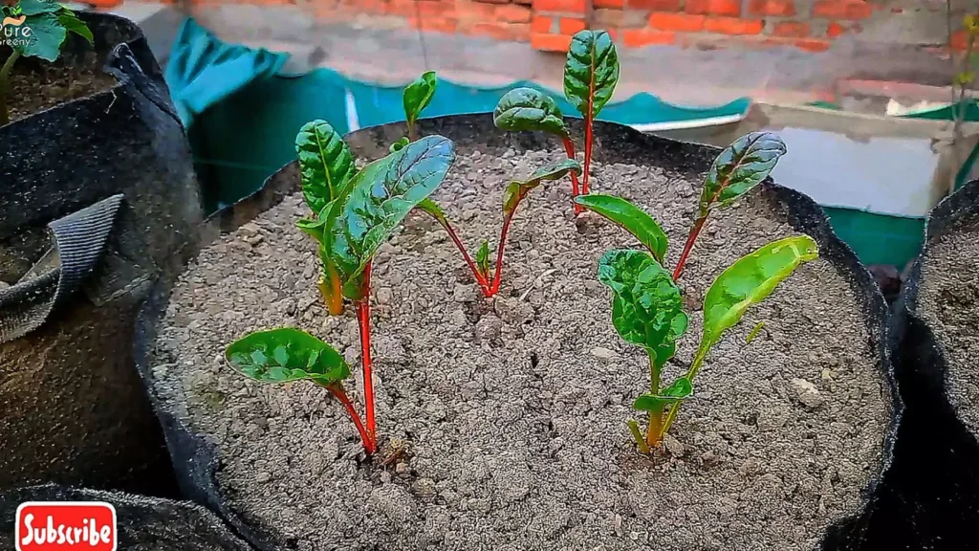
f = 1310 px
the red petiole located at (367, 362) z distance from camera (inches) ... 22.8
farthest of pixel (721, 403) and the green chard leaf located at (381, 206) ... pixel (721, 403)
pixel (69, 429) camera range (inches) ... 27.2
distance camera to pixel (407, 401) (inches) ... 24.0
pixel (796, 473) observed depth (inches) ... 22.3
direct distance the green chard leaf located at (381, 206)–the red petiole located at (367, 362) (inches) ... 3.6
